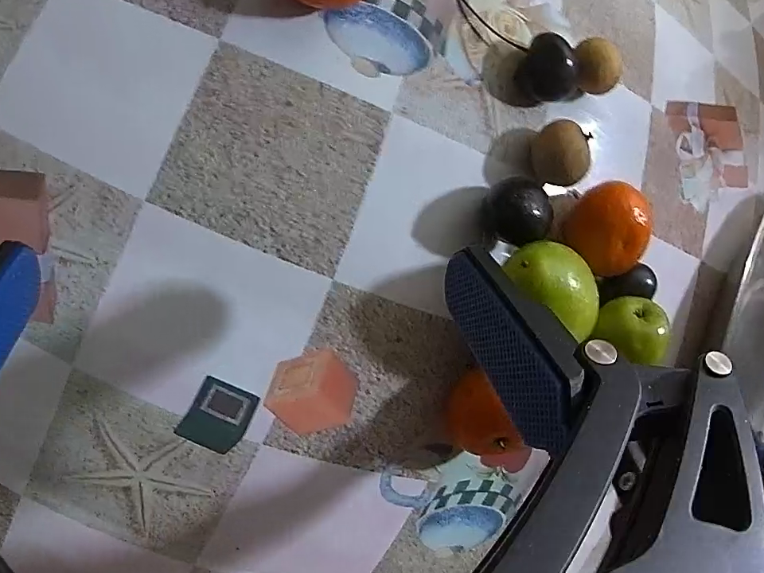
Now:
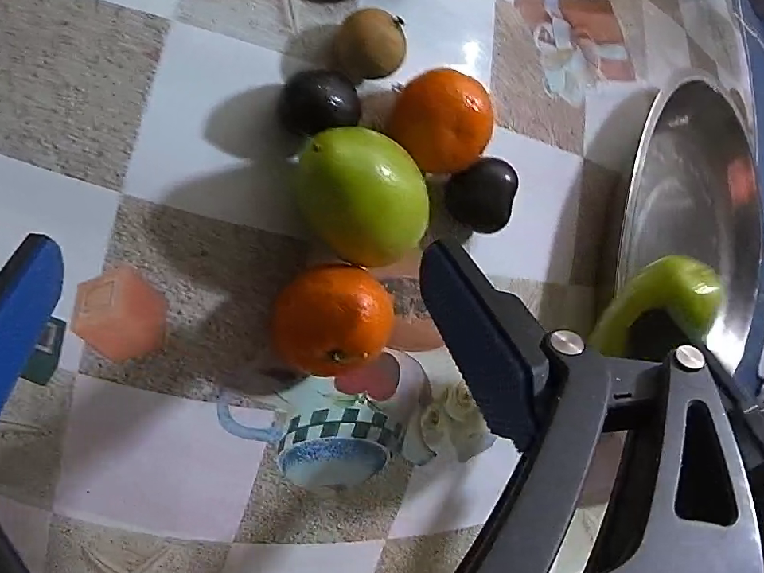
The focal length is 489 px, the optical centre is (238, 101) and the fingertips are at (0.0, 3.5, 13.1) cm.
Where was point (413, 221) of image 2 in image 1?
[587, 329]
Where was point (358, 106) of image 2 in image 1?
[551, 216]
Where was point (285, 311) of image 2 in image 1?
[465, 400]
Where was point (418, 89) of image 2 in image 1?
[598, 201]
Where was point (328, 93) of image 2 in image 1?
[530, 206]
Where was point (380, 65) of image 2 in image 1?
[571, 177]
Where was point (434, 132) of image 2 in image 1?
[608, 243]
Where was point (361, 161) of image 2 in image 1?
[558, 277]
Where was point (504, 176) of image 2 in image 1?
[646, 280]
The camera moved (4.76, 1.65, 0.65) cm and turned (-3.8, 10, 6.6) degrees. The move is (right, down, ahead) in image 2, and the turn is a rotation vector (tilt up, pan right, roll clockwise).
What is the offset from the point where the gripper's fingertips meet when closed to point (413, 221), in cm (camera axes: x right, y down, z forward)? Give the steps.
In image 1: (587, 329)
Lens distortion: too large to triangulate
Depth ≈ 13.3 cm
Right of the camera ≈ 5.1 cm
Down from the camera ≈ 3.5 cm
Offset = (right, down, depth) − fingertips = (5.1, 3.5, 13.3) − (0.0, 3.5, 13.1) = (5.1, 0.0, 0.2) cm
Between the fingers? no
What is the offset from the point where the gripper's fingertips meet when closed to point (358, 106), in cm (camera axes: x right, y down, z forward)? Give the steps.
In image 1: (551, 216)
Lens distortion: too large to triangulate
Depth ≈ 15.5 cm
Right of the camera = (x − centre x) × depth / focal length = (358 − 238) × 15.5 / 489 = 3.8 cm
Down from the camera = (y − centre y) × depth / focal length = (106 − 101) × 15.5 / 489 = 0.2 cm
Offset = (right, down, depth) − fingertips = (3.8, 0.2, 15.5) − (0.0, 3.5, 13.1) = (3.8, -3.3, 2.4) cm
Between the fingers? no
